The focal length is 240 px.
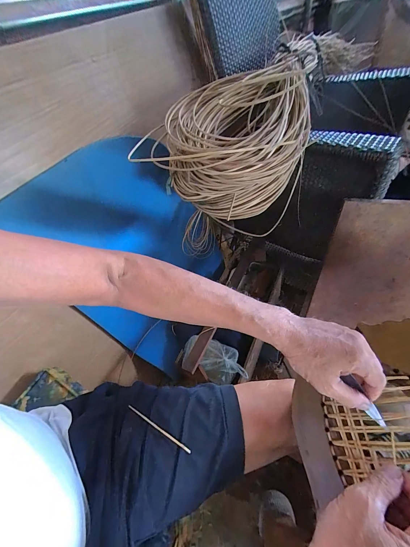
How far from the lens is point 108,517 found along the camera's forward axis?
30.9 centimetres

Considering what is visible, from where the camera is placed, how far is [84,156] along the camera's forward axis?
591 mm

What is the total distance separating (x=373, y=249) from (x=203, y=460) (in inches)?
25.99

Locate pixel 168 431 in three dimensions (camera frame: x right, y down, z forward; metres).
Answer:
(-0.056, 0.239, 0.371)

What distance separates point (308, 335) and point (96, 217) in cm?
58.3

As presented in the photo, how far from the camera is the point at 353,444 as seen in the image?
29.6 cm

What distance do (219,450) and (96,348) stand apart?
479 millimetres

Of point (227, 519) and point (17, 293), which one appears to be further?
point (227, 519)

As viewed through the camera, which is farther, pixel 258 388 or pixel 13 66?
pixel 13 66

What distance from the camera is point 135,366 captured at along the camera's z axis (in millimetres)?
772

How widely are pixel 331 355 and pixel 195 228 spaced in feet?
1.823

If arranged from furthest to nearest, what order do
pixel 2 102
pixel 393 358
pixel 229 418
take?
1. pixel 2 102
2. pixel 229 418
3. pixel 393 358

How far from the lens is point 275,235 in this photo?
0.931 m

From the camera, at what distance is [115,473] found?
339 mm

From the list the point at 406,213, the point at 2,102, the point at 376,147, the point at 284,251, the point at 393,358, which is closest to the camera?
the point at 393,358

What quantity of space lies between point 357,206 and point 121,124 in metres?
0.678

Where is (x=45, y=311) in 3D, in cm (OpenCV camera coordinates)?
(-36.9, 8.7, 56.4)

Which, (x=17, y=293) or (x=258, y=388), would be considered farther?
(x=258, y=388)

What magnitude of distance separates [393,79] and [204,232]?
0.804 m

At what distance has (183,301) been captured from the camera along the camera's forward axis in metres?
0.307

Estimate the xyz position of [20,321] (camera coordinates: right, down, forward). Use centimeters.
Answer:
(-40.5, 10.6, 53.7)

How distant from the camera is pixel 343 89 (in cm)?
81.2

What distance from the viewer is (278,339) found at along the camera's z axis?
296 mm
